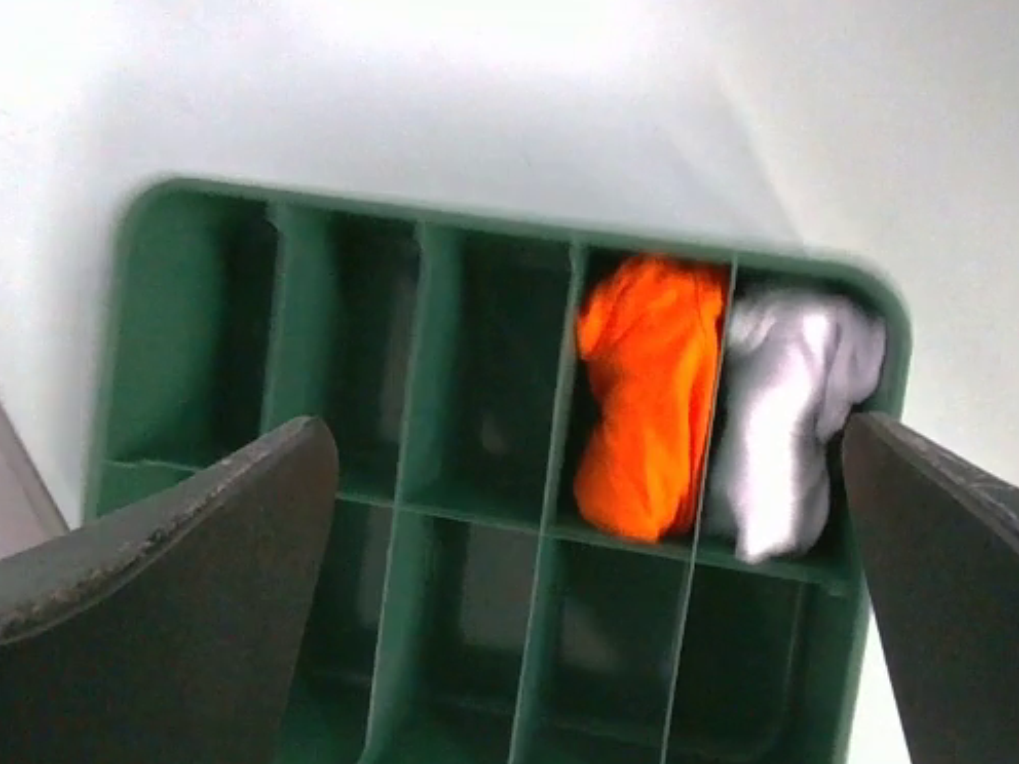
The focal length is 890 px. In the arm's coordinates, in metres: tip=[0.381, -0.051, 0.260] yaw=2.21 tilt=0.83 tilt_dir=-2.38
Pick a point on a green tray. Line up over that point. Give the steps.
Green tray: pixel (555, 670)
Where the gripper would land: (662, 351)
Gap right in the picture ≈ -0.053 m
Gap up in the picture ≈ -0.151 m
Picture right, in the arm's axes = (cos(yaw), sin(yaw)) = (cos(2.21), sin(2.21)) = (-0.597, 0.803)
Picture up, in the arm's axes = (-sin(yaw), cos(yaw)) = (-0.803, -0.597)
Move = gap right · picture right + gap up · picture up = -0.053 · (-0.597, 0.803) + (-0.151) · (-0.803, -0.597) = (0.153, 0.048) m
New position = tip + move = (0.381, -0.051) + (0.153, 0.048) = (0.534, -0.003) m
Distance to move = √(0.153² + 0.048²) = 0.160 m
Lined up before the move (within 0.02 m)? 0.160 ≥ 0.02, so no
